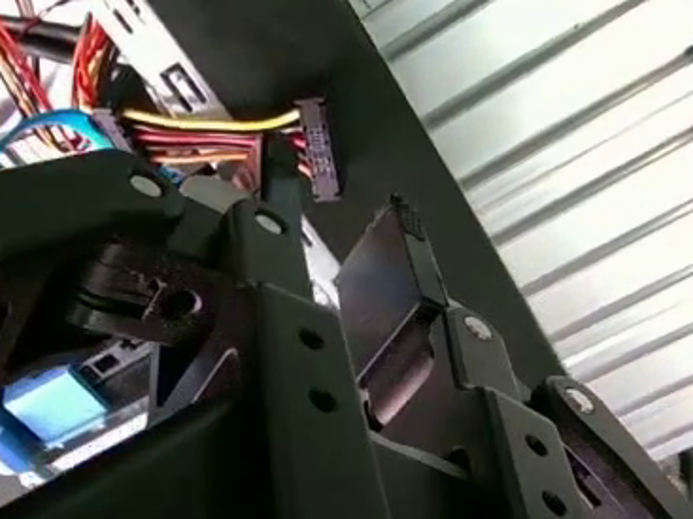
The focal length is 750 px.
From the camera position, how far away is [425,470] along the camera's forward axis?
92 mm

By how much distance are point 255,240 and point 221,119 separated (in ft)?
0.225

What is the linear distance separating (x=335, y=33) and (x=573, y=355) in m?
0.341

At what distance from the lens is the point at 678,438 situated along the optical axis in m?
0.500

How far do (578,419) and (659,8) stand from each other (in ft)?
0.945

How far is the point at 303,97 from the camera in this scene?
6.69 inches

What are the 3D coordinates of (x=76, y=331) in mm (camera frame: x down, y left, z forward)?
(10, 38, 101)

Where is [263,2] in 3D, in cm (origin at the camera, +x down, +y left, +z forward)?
(-5.5, 1.8, 15.8)

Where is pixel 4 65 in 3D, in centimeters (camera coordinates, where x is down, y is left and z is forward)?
(-6.8, 11.9, 25.1)

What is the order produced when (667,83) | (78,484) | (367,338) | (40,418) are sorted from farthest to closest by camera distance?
(667,83), (40,418), (367,338), (78,484)

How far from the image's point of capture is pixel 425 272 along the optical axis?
136 millimetres

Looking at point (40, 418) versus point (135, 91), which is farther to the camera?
point (40, 418)

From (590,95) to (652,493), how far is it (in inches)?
11.51

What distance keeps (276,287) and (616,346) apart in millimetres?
395

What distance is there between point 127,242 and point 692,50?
335 mm

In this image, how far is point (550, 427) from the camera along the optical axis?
0.339 ft

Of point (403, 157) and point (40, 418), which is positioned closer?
point (403, 157)

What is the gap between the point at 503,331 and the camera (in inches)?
8.34

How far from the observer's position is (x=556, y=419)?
120 millimetres

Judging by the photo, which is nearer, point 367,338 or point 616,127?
point 367,338

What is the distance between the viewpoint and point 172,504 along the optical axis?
0.070m

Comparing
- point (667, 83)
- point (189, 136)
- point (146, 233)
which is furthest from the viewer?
point (667, 83)

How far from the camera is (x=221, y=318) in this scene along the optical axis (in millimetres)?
101
